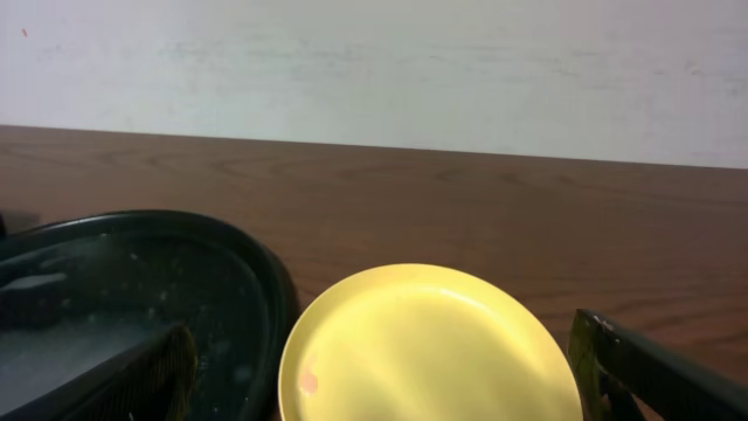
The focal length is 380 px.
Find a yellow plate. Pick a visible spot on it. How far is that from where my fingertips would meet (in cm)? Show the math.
Where the fingertips would meet: pixel (369, 348), depth ≈ 9.5 cm
Yellow plate: pixel (416, 345), depth ≈ 27.7 cm
Ahead = object depth − fingertip depth = 27.7 − 9.5 = 18.2 cm
Right of the fingertips ≈ 3.4 cm
Down from the fingertips ≈ 6.5 cm
Distance = √(ahead² + right² + down²) = √(18.2² + 3.4² + 6.5²) = 19.6 cm
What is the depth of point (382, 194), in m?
0.484
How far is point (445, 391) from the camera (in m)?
0.248
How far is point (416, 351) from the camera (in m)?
0.272
